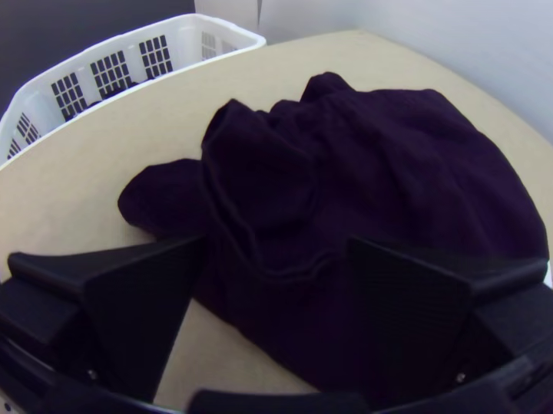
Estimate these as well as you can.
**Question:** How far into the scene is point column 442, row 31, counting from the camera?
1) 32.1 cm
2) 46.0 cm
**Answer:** 1

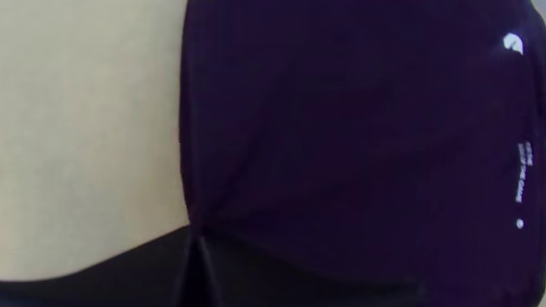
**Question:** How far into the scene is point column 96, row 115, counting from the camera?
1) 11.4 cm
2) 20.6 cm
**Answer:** 2

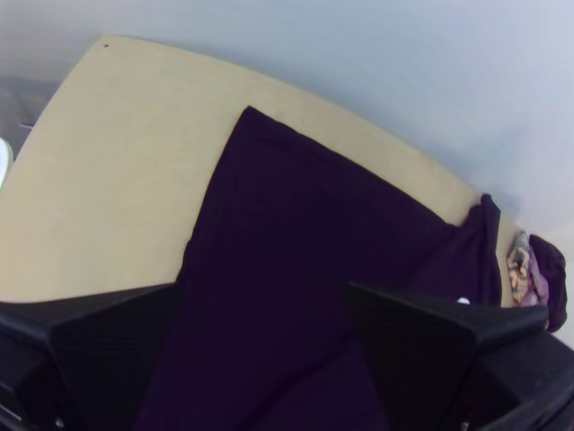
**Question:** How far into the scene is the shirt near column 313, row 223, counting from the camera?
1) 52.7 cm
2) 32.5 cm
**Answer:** 2

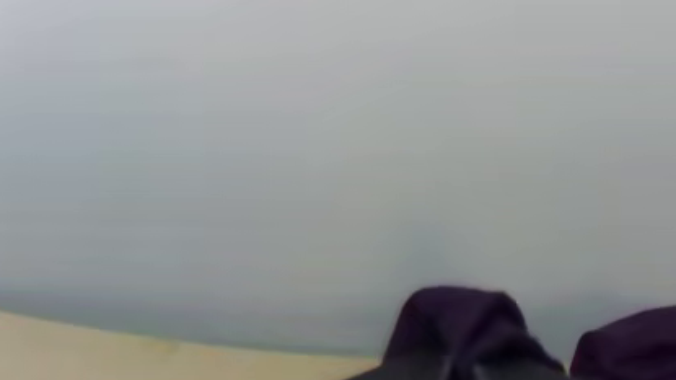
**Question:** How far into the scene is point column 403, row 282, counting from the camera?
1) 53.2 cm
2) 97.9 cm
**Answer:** 1

